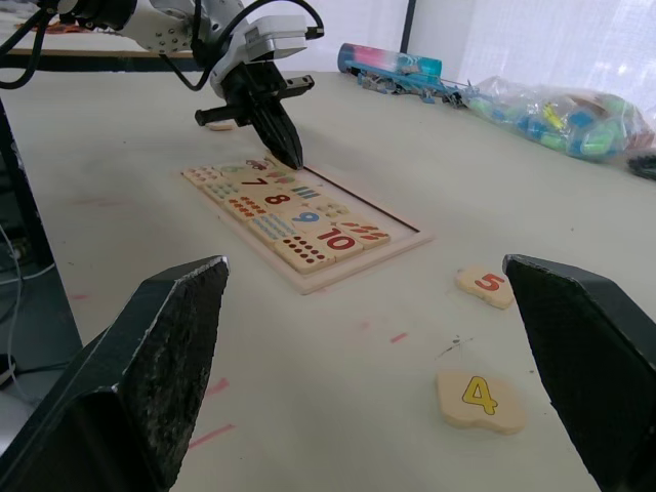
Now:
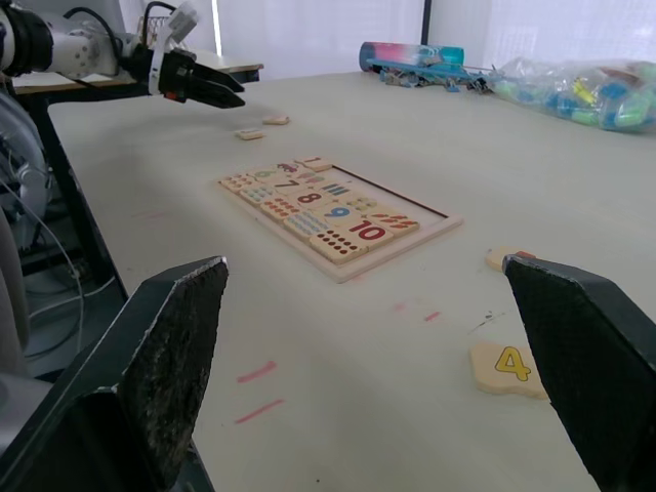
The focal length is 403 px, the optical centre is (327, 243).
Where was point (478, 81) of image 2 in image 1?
[453, 95]
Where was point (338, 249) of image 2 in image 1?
[305, 257]
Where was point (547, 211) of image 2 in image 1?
[516, 233]
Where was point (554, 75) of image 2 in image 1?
[526, 97]
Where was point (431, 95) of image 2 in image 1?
[406, 104]
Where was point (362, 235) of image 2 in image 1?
[330, 244]
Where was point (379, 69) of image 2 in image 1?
[357, 72]
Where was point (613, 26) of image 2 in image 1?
[583, 57]
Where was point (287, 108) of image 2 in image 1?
hidden
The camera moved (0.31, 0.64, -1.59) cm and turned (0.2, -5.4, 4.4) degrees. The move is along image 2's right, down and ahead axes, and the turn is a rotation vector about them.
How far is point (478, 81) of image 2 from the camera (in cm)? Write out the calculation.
Same point in image 1: (453, 95)
Lens distortion: small
Without the rotation = (453, 95) rotated by (-0.2, 5.4, -4.4) degrees = (484, 81)
Parallax in x = 484 - 478 = 6 px, too small to triangulate
Estimated depth ~ 73.5 cm
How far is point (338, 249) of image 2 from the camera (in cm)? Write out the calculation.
Same point in image 1: (305, 257)
Lens distortion: small
Without the rotation = (305, 257) rotated by (-0.2, 5.4, -4.4) degrees = (344, 259)
Parallax in y = 259 - 249 = 10 px
Pixels from centre = 259 - 243 = 16 px
Depth = (focal length * move down - pixels from centre * move ahead) / parallax = (403 * 0.64 - 16 * (-1.59)) / 10 = (257.92 - (-25.44)) / 10 = 283.36 / 10 = 28.3 cm
